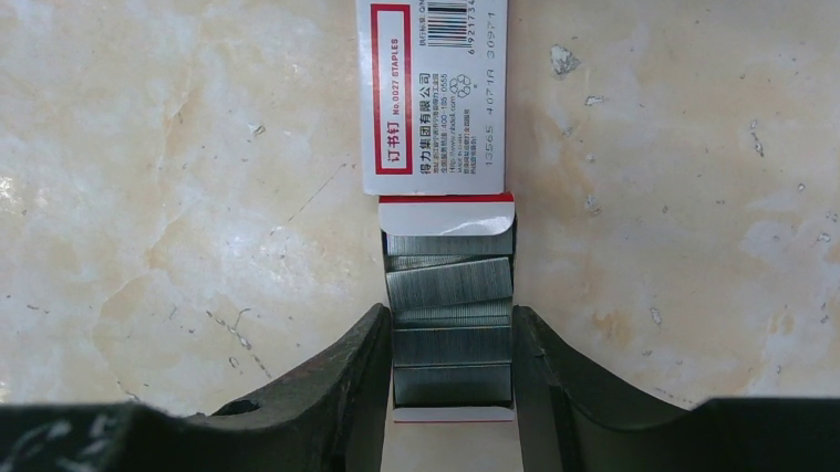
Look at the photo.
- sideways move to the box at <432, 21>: 6 millimeters left
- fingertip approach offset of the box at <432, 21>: 43 millimeters
